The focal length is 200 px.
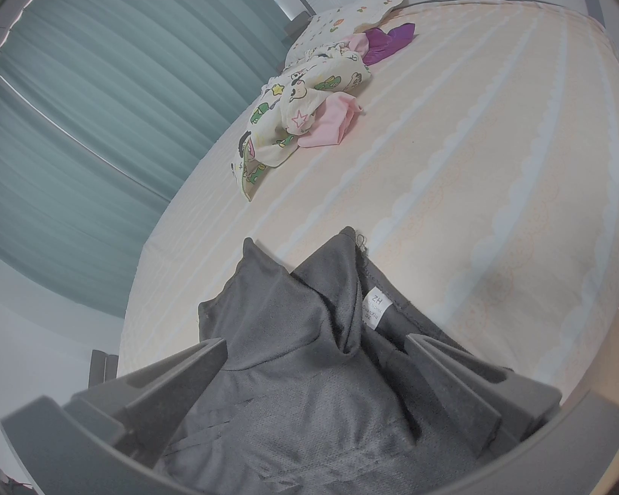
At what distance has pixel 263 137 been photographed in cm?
27.5

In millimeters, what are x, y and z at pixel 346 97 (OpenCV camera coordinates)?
(49, -197, 216)

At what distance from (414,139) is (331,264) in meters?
0.16

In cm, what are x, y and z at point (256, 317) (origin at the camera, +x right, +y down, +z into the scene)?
(-5.1, 6.8, 18.0)

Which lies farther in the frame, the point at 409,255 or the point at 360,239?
the point at 360,239

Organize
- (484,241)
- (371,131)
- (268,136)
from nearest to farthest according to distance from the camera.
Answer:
(484,241)
(371,131)
(268,136)

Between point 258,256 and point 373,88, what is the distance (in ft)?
1.08

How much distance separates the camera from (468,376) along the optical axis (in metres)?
0.05

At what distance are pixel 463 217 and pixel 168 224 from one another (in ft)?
3.34

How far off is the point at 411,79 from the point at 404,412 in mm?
391

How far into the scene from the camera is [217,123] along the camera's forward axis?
122.5 cm

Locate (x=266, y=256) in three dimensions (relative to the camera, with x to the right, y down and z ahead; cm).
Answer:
(-4.8, 1.0, 21.8)

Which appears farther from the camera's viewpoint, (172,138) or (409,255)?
(172,138)

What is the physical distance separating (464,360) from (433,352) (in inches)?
0.54

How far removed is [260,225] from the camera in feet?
0.89

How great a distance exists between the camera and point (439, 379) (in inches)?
2.38

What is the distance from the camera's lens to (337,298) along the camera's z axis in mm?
143

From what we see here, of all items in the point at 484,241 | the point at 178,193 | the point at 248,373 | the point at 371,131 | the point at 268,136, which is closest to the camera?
the point at 484,241

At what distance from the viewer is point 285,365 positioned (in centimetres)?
13.6

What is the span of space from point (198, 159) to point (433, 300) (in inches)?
66.04

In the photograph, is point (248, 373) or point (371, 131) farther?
point (371, 131)

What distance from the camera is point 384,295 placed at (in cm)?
12.9

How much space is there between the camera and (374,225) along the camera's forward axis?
0.16 meters
